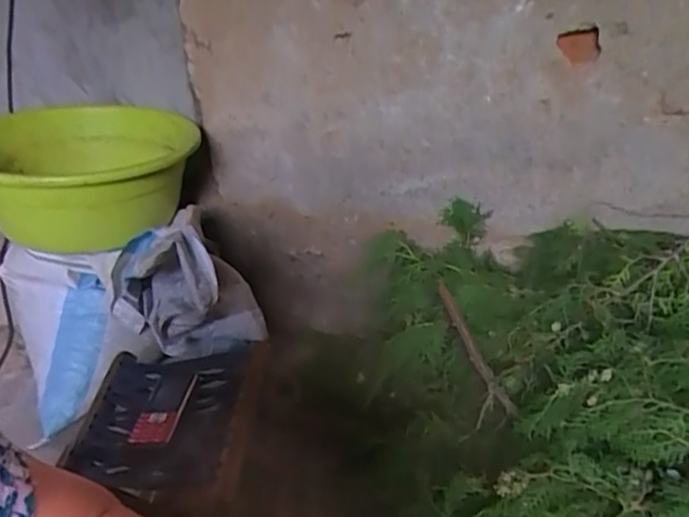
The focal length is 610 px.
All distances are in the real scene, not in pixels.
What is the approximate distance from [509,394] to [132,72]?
1.043 metres

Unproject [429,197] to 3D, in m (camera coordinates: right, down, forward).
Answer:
(0.155, -0.111, 1.115)

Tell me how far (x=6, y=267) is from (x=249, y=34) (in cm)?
63.0

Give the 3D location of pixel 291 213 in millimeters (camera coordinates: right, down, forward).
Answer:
(-109, -94, 1266)

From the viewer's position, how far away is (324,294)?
1237mm

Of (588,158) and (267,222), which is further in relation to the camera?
(267,222)

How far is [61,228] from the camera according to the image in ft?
3.575

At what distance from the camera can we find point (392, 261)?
1.031 metres

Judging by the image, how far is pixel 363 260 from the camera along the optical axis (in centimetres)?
111.0

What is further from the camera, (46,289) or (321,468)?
(46,289)

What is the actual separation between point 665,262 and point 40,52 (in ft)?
4.404

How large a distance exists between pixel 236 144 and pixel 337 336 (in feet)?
1.447

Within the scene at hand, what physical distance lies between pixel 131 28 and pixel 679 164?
1.065 metres

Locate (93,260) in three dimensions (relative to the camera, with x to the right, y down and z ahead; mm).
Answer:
(-453, 4, 1124)

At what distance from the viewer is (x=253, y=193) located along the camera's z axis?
1281 millimetres

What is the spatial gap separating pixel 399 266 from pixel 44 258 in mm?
651

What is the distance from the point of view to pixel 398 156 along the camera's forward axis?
1123 millimetres

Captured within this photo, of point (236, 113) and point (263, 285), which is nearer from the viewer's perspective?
point (236, 113)

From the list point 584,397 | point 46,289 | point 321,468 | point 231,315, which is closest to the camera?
point 584,397

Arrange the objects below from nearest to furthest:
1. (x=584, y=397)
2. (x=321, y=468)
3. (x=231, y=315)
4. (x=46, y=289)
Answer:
(x=584, y=397) → (x=321, y=468) → (x=231, y=315) → (x=46, y=289)

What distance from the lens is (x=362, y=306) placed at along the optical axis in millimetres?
1169

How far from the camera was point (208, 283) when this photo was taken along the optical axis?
0.944 metres

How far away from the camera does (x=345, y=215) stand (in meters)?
1.207
